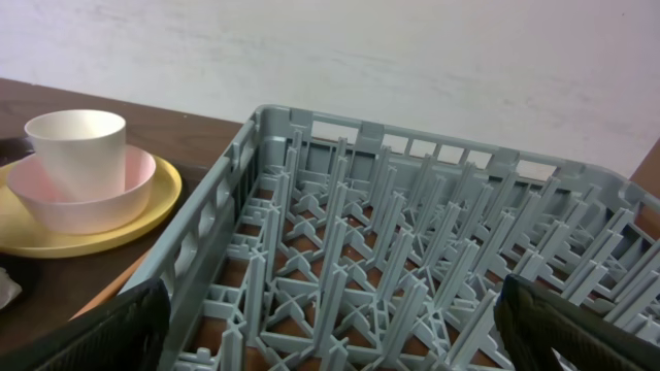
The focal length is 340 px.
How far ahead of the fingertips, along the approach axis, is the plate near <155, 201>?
about 25.2 cm
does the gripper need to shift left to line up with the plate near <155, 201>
yes
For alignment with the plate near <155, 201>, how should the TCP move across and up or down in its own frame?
19.1 cm left; 9.8 cm down
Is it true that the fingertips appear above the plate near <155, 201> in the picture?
no
